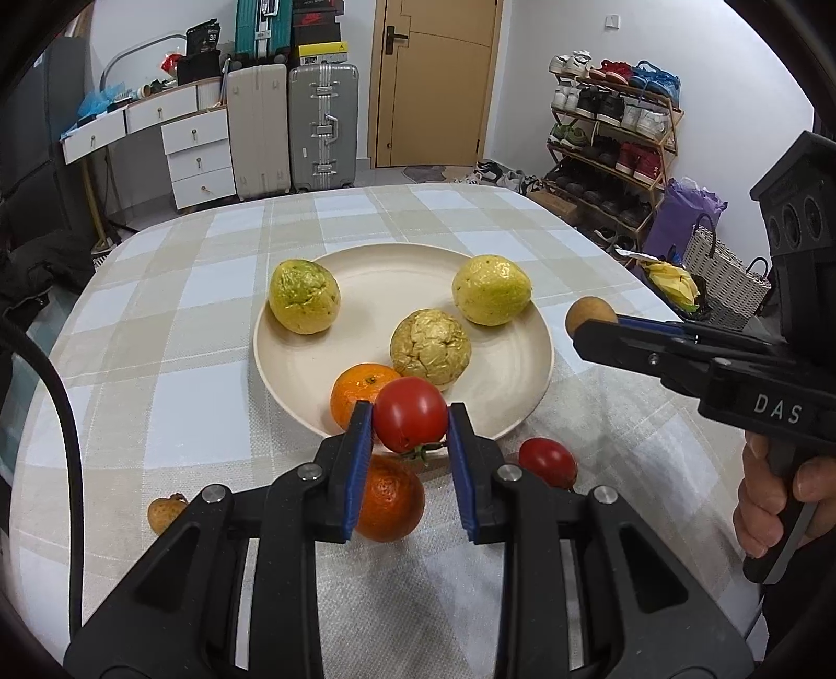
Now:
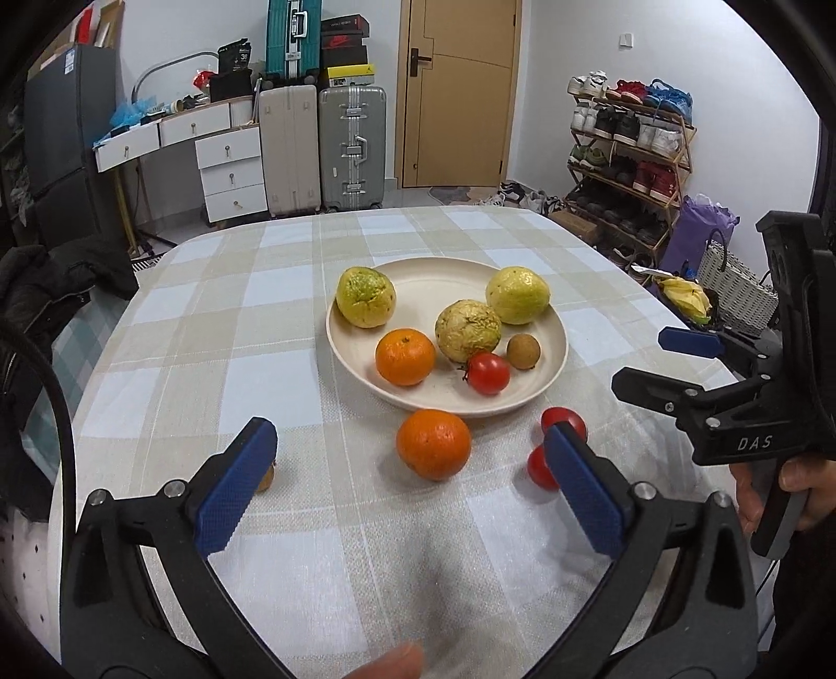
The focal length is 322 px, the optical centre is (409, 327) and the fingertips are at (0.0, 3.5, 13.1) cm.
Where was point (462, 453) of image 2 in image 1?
[410, 517]
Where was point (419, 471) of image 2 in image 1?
[361, 532]
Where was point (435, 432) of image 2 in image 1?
[372, 496]
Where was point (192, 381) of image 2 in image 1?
[121, 402]
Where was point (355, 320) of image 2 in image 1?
[289, 325]
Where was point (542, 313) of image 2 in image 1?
[521, 311]
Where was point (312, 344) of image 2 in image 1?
[245, 355]
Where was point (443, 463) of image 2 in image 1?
[385, 529]
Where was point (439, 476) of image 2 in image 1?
[384, 539]
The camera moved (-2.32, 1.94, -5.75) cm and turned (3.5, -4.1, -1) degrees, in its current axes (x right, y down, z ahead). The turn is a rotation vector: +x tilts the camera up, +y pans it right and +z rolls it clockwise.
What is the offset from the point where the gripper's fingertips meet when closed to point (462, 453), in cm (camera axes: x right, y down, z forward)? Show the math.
In image 1: (410, 517)
Lens distortion: too large to triangulate
Depth ~ 18.3 cm
Right of the camera ~ 3.2 cm
Down from the camera ~ 7.6 cm
From the fingertips = (right, down, depth) - fingertips = (3.2, 7.6, 18.3) - (0.0, 3.5, 13.1) = (3.2, 4.1, 5.2) cm
Is that point where the fingertips would close? no
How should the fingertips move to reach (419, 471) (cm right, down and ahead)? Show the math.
In image 1: (361, 532)
Lens distortion: too large to triangulate
Depth ~ 18.7 cm
Right of the camera ~ 0.6 cm
Down from the camera ~ 9.0 cm
From the fingertips = (right, down, depth) - fingertips = (0.6, 9.0, 18.7) - (0.0, 3.5, 13.1) = (0.6, 5.5, 5.6) cm
Is that point where the fingertips would close? no
